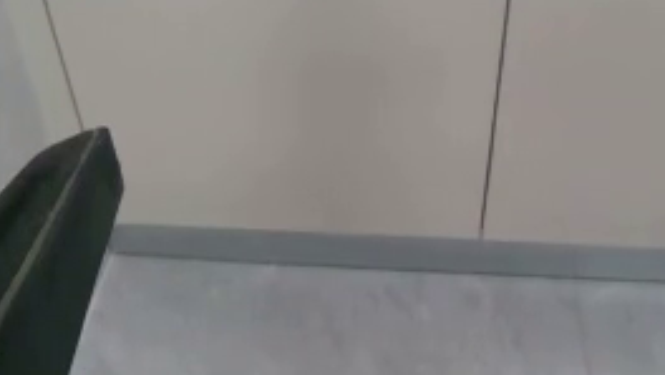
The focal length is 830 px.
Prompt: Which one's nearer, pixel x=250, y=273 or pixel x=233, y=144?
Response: pixel x=233, y=144

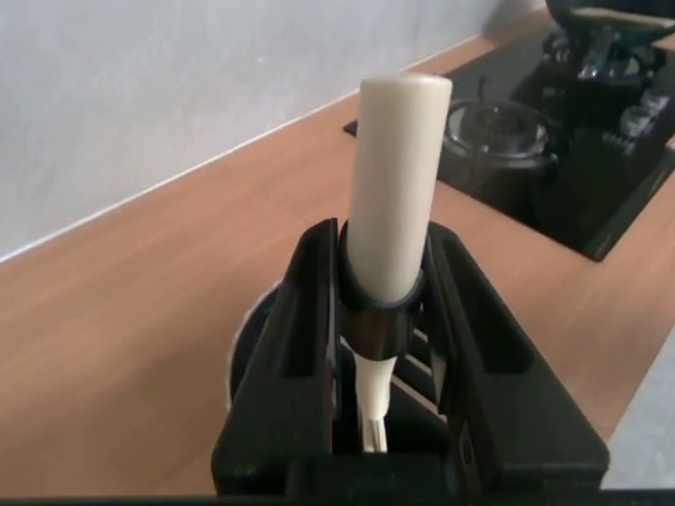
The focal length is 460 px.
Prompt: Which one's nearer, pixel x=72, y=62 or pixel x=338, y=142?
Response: pixel x=72, y=62

